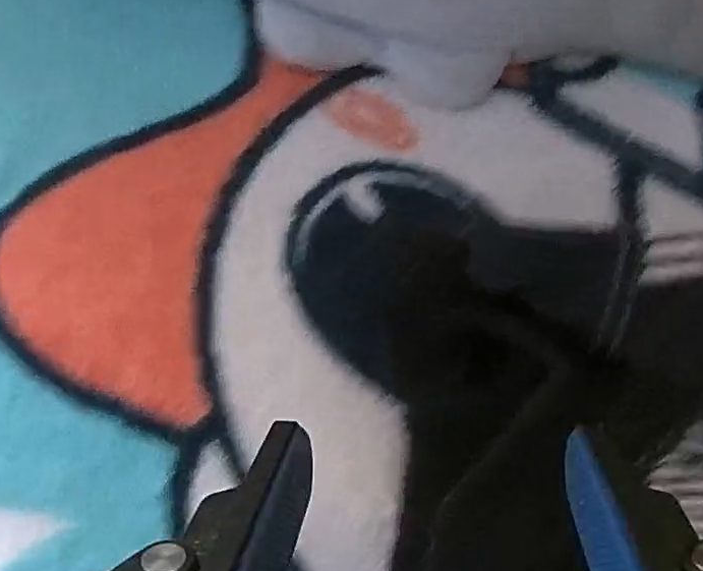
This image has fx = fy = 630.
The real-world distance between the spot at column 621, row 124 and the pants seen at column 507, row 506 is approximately 189 mm.
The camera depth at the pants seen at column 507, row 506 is 157 mm.
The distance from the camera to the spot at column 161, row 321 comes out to 203 mm.
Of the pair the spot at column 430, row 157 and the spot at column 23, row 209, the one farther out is the spot at column 430, row 157.
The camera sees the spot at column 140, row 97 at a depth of 233 mm.
